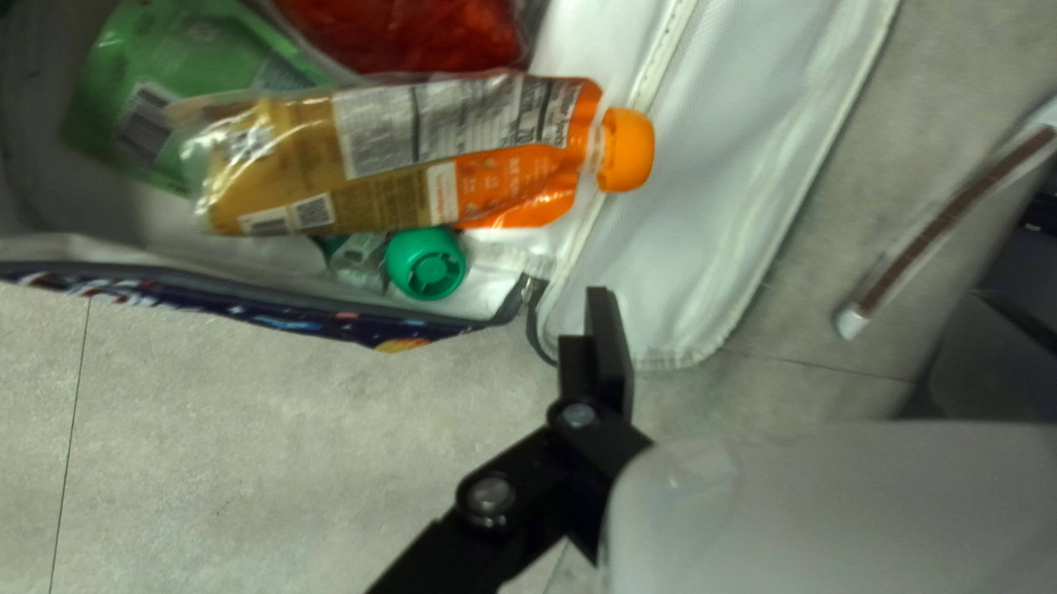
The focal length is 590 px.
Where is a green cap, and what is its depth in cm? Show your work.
Position in the image: (424, 254)
Opposite edges: (386, 268), (465, 260)
Size in pixels = √((465 - 386)² + (268 - 260)²) = 79 px
True size ≈ 3.2 cm
Depth = focal length · true size / size in pixels = 590 · 3.2 / 79 = 23.9 cm
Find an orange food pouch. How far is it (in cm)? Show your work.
Position in the image: (460, 149)
Opposite edges: (184, 164), (651, 143)
Size in pixels = √((651 - 184)² + (164 - 143)²) = 467 px
True size ≈ 16.2 cm
Depth = focal length · true size / size in pixels = 590 · 16.2 / 467 = 20.5 cm
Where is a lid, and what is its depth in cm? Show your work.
Position in the image: (625, 122)
Opposite edges: (623, 191), (630, 109)
Size in pixels = √((630 - 623)² + (191 - 109)²) = 82 px
True size ≈ 3.1 cm
Depth = focal length · true size / size in pixels = 590 · 3.1 / 82 = 22.3 cm
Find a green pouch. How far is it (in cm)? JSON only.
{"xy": [181, 48], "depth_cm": 19.8}
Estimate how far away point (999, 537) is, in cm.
6.7
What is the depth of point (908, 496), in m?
0.072
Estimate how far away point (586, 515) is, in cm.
11.1
